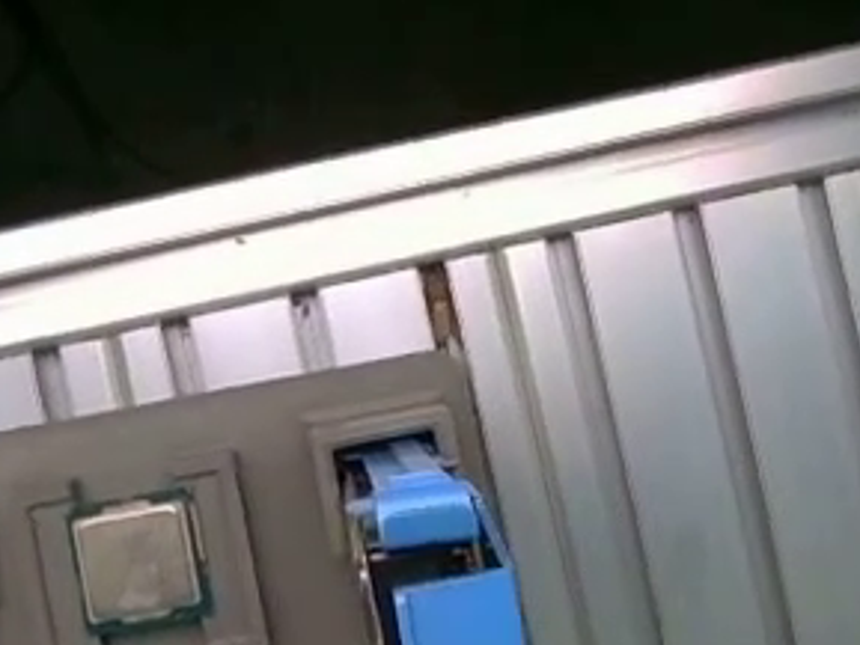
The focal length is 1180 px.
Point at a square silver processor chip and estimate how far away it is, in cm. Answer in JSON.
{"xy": [135, 551], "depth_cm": 33.2}
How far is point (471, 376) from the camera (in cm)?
35.6
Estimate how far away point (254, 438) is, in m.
0.35
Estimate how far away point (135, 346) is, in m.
0.35
